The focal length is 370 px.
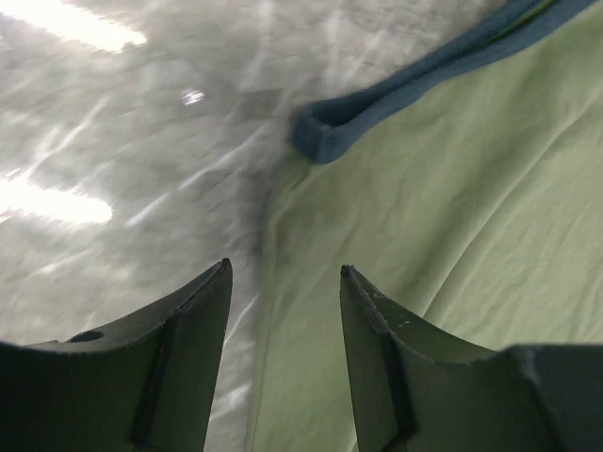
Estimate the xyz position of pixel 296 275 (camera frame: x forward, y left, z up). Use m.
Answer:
(0.213, 0.002, -0.027)

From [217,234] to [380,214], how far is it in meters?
0.094

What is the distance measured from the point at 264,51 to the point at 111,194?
0.094 m

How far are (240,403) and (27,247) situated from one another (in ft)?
0.500

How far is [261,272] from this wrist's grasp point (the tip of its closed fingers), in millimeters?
58

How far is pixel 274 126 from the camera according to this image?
17.7 centimetres

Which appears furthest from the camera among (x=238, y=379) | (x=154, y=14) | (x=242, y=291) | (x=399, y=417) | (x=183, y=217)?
(x=238, y=379)

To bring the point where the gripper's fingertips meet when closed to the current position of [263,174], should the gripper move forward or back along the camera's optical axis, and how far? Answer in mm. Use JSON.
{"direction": "forward", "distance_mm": 35}

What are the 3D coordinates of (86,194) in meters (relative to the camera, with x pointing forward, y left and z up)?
(0.162, 0.095, 0.015)

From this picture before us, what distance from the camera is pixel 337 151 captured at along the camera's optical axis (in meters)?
0.185

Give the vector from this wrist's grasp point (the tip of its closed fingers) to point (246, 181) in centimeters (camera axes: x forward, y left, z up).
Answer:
(3.3, 2.1, 4.1)

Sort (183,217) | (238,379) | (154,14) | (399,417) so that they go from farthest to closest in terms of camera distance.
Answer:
(238,379)
(183,217)
(154,14)
(399,417)

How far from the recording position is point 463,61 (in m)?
0.190

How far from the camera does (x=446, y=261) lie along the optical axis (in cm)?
24.7

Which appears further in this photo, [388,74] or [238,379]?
[238,379]

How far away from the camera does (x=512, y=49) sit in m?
0.195

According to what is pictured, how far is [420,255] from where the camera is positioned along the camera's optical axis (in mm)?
238

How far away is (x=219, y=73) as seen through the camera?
0.161m

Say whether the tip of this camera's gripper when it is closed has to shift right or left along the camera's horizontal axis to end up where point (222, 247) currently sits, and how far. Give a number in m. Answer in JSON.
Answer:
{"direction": "left", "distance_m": 0.034}

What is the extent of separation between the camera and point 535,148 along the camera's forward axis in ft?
0.773

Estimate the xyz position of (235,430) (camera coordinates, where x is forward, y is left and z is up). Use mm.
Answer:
(243, 43, -135)

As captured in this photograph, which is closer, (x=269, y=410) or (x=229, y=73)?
(x=229, y=73)

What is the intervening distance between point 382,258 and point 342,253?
2.8cm

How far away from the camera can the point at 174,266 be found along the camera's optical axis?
7.38 inches

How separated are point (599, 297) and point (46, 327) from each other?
0.418m

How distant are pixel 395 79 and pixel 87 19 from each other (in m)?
0.138

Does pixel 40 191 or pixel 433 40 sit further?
pixel 433 40
